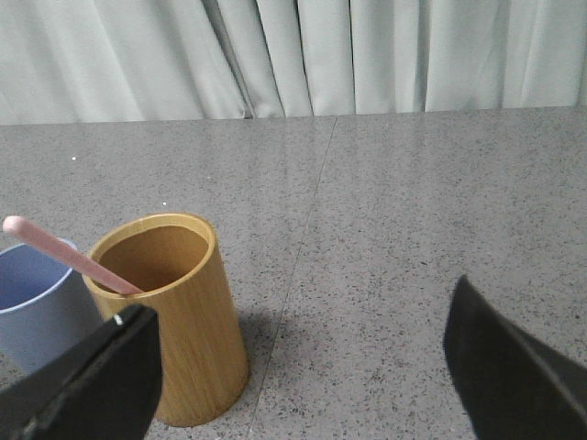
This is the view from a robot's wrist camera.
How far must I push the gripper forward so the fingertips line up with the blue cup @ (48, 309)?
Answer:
Roughly 16.0cm
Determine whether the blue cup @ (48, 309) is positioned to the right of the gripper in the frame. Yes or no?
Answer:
No
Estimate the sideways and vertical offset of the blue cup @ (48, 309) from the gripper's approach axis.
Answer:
16.4cm left / 9.7cm down
